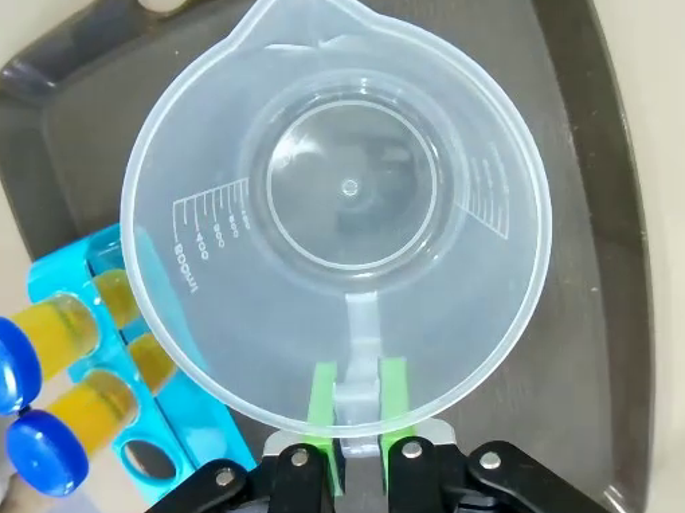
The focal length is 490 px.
> Find how much deeper point x=46, y=348 is than point x=206, y=481 in this image. (Unit: centimeters)
Approximately 5.6 centimeters.
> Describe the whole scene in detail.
A gripper with black linkages and green-lined fingers is at the handle of a clear plastic measuring cup, seen from above over a dark metal tray. To the left, a bright blue rack holds two tubes with blue caps and yellow contents. The tray rests on a pale surface.
> Point x=301, y=309 and point x=492, y=451: which one is nearer to the camera?
Point x=492, y=451, it seems.
> Let me know the depth of point x=572, y=439. (Unit: centimeters)
I'd estimate 25.6 centimeters.
> How far away from the viewer does the blue rack at x=161, y=395 sit? (Unit: centimeters)
Maybe 20.8 centimeters.
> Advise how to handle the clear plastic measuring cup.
Grip it firmly by its handle and keep it level so that anything inside doesn't spill.
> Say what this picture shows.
A robotic gripper is at the handle of a clear measuring cup above a dark tray, beside a blue rack of capped tubes with yellow contents.
